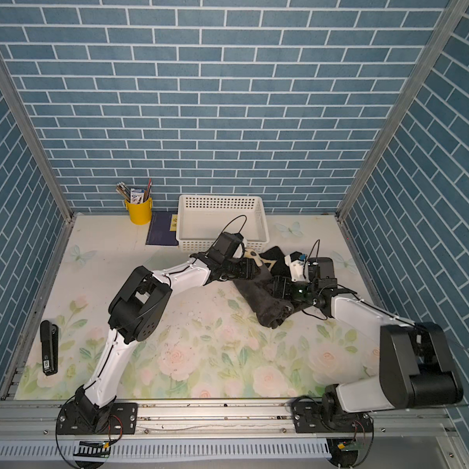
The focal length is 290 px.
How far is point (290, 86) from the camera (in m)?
0.869
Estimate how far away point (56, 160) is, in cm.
105.6
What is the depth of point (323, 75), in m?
0.845
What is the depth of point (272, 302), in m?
0.857
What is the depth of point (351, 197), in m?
1.194
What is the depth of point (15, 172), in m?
0.903
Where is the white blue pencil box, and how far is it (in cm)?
(137, 195), 107.2 cm
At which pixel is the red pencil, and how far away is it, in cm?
(149, 183), 112.9 cm
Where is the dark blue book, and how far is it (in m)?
(160, 220), 1.197 m
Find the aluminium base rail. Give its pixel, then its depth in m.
(400, 435), 0.730 m
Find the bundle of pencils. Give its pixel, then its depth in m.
(120, 187), 1.074 m
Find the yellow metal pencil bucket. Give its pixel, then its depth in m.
(140, 213), 1.165 m
